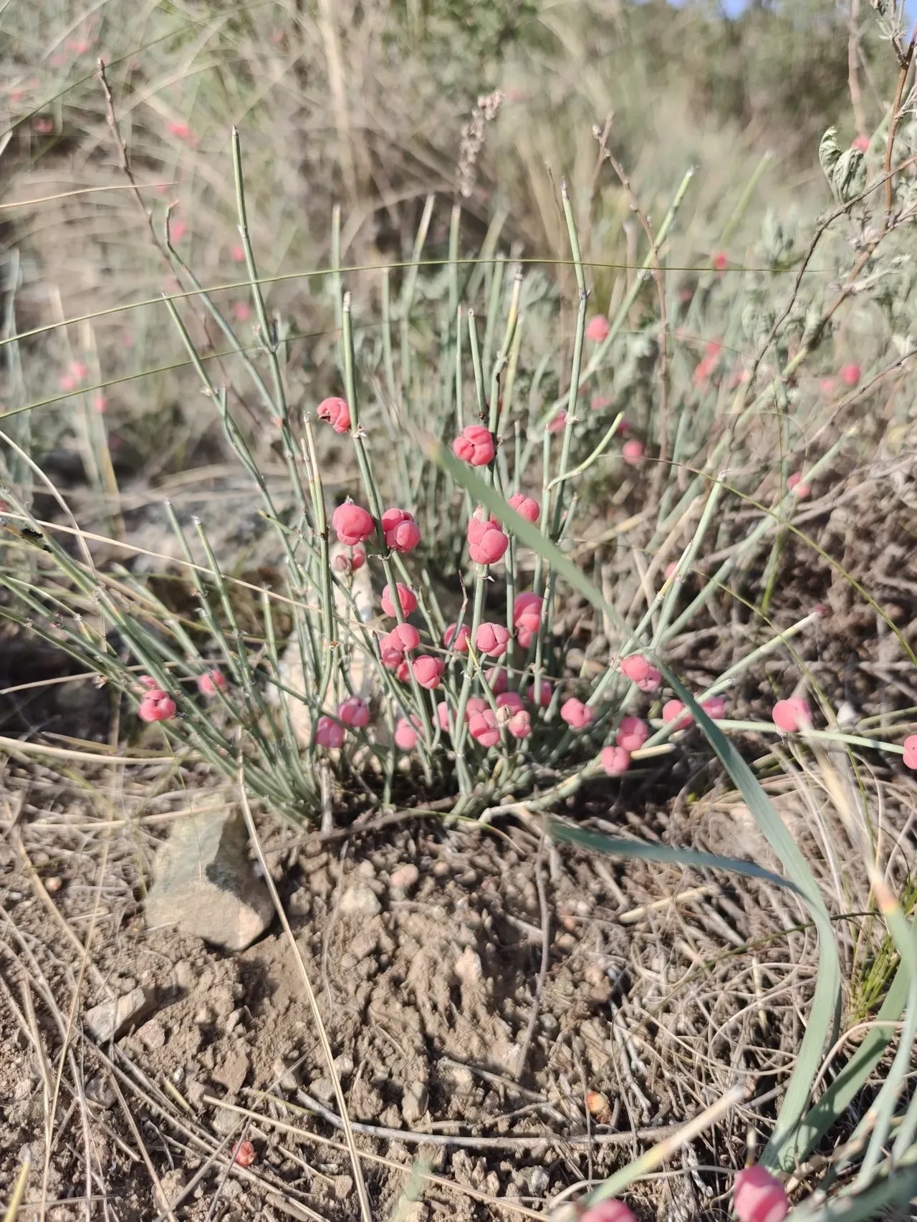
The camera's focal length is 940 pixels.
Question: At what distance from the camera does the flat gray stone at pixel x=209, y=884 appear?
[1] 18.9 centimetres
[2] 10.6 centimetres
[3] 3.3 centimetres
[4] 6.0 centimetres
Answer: 1

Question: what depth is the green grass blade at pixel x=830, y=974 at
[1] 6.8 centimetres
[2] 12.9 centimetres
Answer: 2

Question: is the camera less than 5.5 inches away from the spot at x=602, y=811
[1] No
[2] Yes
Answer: 1

